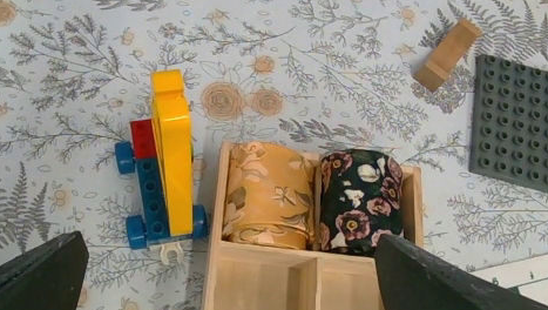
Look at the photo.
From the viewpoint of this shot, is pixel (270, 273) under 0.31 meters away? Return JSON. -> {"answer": false}
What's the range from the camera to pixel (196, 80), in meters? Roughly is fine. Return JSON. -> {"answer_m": 0.46}
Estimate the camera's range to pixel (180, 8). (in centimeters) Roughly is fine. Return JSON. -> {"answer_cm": 49}
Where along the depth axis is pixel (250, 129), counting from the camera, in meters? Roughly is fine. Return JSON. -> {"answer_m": 0.45}
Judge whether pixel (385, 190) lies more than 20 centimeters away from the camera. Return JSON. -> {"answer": true}
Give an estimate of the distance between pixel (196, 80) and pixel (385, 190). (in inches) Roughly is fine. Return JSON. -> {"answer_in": 8}
